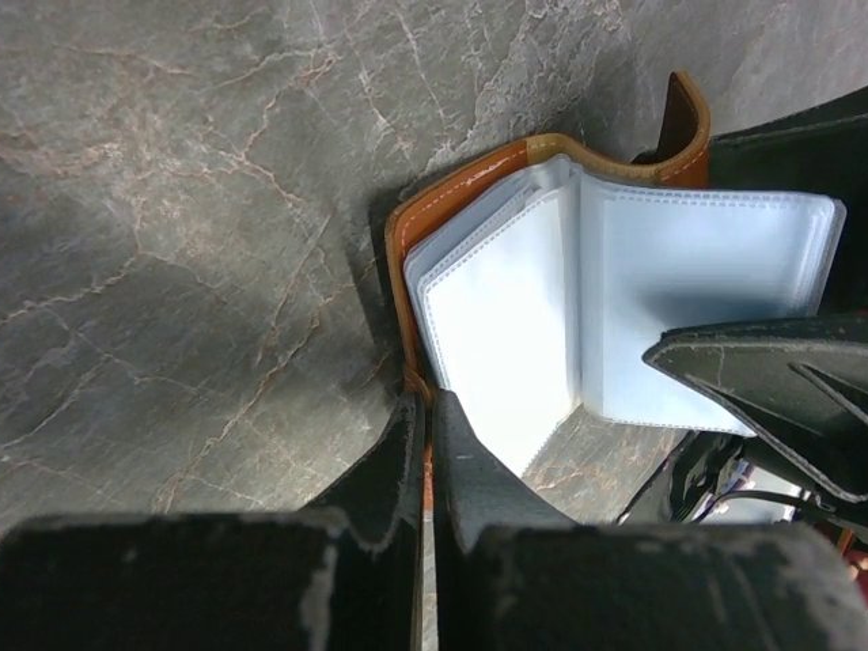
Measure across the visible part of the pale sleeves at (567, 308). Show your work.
True size ≈ 9.9 cm
Opposite edges: (423, 336), (831, 258)
Apparent size = √((831 - 423)² + (336 - 258)²) = 415 px
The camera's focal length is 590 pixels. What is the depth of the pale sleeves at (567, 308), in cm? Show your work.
Depth = focal length · true size / apparent size = 590 · 9.9 / 415 = 14.1 cm
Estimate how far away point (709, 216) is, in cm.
13.7
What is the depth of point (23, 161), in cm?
8.8
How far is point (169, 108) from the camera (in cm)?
9.9
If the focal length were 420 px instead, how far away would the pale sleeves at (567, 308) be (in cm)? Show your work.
Depth = focal length · true size / apparent size = 420 · 9.9 / 415 = 10.0 cm
